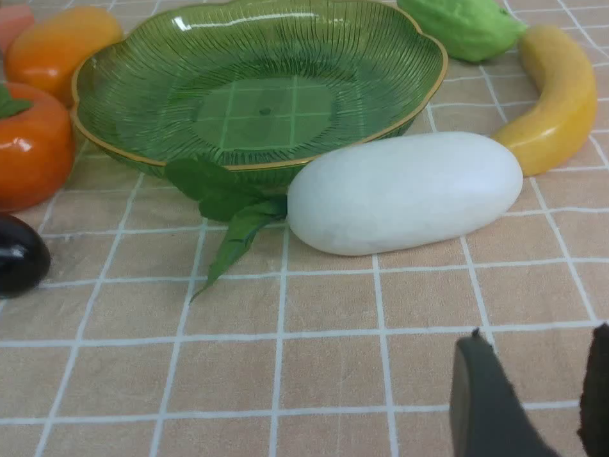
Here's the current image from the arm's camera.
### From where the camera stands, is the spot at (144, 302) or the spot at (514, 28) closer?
spot at (144, 302)

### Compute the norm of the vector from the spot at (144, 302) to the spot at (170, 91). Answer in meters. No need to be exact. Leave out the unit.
0.21

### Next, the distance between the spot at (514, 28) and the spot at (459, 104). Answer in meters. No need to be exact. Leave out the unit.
0.07

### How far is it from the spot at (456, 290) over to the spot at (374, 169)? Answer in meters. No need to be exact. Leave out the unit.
0.07

